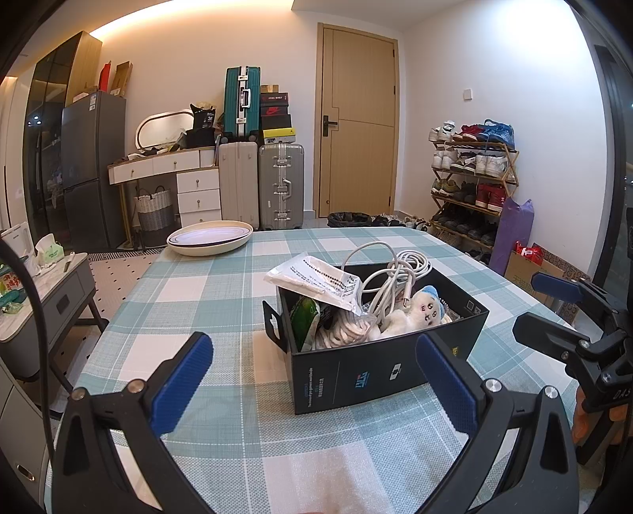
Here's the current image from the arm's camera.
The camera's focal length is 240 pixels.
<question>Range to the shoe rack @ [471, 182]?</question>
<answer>roughly 56.2 in</answer>
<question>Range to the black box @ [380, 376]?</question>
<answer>roughly 6.5 in</answer>
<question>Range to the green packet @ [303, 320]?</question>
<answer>roughly 7.8 in</answer>
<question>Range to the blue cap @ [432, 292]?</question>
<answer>roughly 8.0 in</answer>
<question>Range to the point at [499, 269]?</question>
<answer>roughly 44.1 in</answer>
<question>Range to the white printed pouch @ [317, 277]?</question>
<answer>roughly 8.3 in</answer>
